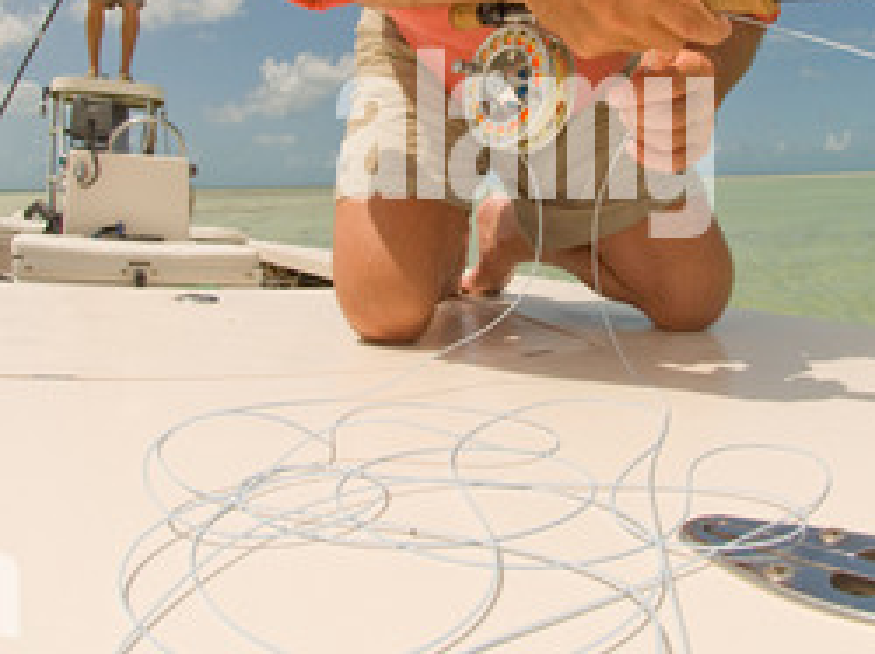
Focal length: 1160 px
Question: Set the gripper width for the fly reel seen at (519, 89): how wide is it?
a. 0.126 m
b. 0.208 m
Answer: a.

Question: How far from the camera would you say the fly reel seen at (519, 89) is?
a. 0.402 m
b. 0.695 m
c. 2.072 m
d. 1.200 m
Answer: d.

